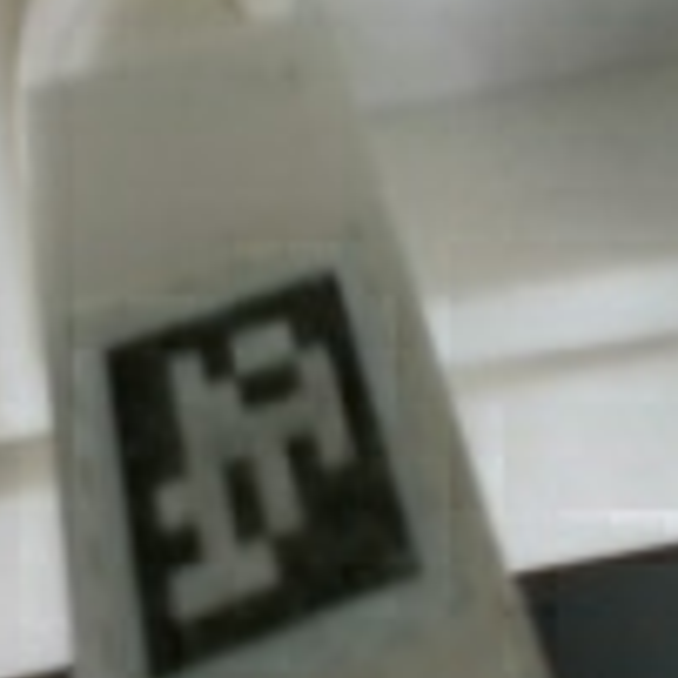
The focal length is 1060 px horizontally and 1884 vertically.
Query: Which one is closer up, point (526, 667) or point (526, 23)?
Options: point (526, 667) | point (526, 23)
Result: point (526, 667)
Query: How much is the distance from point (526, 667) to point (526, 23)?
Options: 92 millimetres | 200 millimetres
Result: 92 millimetres
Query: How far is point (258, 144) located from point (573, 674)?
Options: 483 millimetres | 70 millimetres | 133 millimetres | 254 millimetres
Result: 133 millimetres
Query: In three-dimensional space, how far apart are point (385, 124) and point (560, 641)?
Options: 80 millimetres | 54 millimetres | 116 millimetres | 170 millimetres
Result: 80 millimetres
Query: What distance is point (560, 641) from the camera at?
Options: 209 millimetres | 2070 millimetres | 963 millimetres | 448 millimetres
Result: 209 millimetres
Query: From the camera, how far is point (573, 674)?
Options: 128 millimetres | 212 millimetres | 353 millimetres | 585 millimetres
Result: 212 millimetres
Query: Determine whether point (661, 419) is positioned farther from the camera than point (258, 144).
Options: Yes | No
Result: Yes
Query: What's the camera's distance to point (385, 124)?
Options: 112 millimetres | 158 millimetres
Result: 158 millimetres
